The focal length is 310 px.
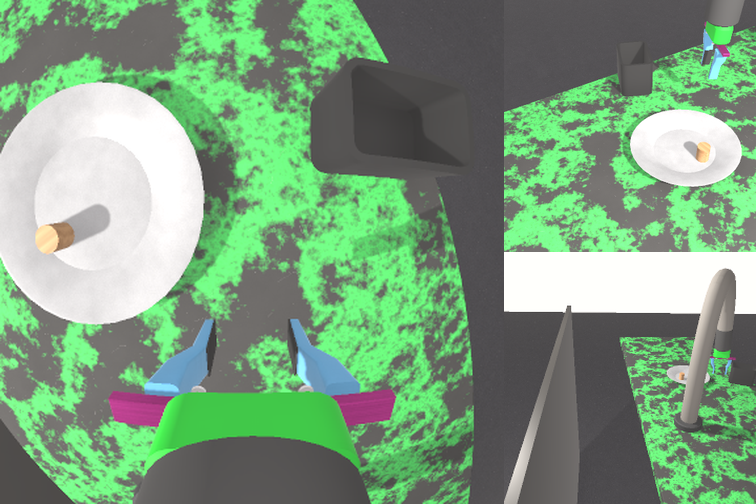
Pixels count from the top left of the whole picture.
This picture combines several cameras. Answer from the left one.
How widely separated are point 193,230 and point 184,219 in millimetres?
10

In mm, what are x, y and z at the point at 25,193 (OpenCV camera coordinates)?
(-181, -47, 203)

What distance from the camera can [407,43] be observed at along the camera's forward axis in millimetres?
1067

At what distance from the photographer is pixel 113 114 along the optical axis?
0.649ft

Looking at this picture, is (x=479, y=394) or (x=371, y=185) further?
(x=479, y=394)

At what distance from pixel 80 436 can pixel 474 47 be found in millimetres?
1992

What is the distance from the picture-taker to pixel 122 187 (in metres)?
0.214

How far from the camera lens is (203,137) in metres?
0.218

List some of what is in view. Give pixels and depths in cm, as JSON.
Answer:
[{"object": "cylinder", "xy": [54, 237], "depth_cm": 18.9}, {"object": "plate", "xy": [107, 198], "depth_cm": 21.4}, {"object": "bin", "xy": [391, 123], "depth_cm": 22.4}]

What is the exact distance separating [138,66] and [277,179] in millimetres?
142

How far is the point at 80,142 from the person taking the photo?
205 mm

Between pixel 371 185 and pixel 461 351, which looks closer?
pixel 371 185

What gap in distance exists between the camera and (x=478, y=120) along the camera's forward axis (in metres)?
1.148

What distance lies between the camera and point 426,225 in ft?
0.798

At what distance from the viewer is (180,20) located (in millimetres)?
200

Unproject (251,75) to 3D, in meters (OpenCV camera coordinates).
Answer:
(0.000, -0.134, 0.213)

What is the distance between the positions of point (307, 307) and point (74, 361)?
0.684 ft

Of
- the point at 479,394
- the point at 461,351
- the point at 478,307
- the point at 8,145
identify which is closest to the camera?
the point at 8,145
